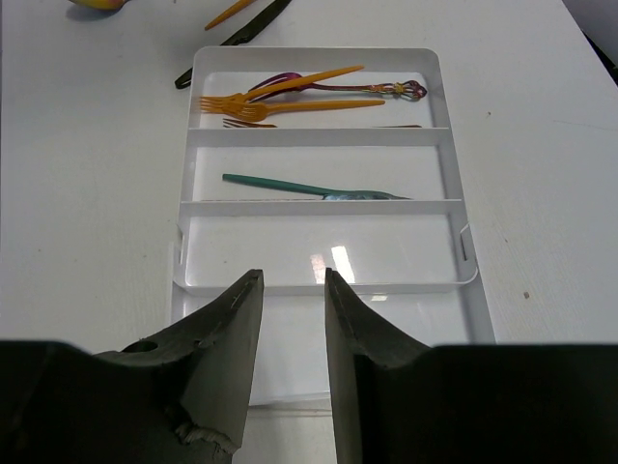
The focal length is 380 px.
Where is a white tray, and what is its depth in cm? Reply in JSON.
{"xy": [404, 251], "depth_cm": 36.6}
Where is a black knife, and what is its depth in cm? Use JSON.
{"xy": [252, 28], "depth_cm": 45.9}
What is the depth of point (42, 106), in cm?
41.7
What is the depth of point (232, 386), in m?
0.093
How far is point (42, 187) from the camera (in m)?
0.384
